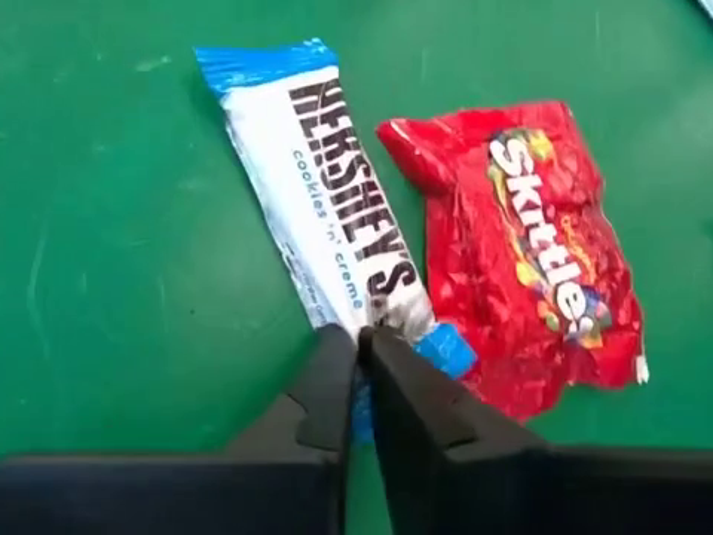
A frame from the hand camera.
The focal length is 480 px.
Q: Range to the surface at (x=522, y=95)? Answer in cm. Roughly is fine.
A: Approximately 14cm.
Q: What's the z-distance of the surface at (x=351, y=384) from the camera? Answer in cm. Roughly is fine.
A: Approximately 8cm.
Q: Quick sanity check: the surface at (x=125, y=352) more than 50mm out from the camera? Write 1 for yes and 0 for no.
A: 1
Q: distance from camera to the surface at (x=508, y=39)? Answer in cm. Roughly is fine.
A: Roughly 14cm from the viewpoint.
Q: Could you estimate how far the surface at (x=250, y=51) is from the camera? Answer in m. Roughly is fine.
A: The camera is 0.11m from the surface at (x=250, y=51).
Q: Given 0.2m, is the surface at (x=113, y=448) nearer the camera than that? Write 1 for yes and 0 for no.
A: 1
